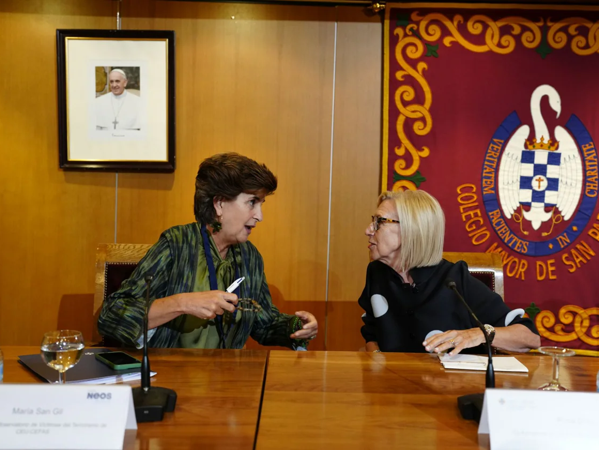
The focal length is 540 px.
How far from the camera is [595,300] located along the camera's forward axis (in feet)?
10.7

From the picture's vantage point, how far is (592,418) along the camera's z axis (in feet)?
3.48

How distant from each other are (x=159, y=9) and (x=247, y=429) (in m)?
2.69

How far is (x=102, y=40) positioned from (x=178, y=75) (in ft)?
1.51

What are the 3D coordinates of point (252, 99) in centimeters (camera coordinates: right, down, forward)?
(-28, -74, 320)

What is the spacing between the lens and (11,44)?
3091 mm

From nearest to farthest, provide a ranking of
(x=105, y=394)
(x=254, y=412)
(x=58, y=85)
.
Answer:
(x=105, y=394) → (x=254, y=412) → (x=58, y=85)

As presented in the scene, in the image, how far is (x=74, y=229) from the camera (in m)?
3.16

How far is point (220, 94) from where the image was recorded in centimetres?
318

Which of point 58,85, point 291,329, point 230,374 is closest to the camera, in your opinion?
point 230,374

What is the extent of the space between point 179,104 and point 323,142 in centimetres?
88

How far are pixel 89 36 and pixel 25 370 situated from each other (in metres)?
2.18

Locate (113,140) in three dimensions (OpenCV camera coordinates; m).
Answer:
(-1.08, -0.49, 3.10)

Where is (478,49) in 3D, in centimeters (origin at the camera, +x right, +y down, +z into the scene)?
(106, -104, 318)

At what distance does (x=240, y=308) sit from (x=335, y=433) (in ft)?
2.77

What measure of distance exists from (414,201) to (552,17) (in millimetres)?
1874

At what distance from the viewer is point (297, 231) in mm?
3244

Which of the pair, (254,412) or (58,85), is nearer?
(254,412)

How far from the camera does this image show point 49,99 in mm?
3111

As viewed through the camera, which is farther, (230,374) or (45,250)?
(45,250)

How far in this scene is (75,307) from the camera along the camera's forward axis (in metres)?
3.19

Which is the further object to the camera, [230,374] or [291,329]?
[291,329]

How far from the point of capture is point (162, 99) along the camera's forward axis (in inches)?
122
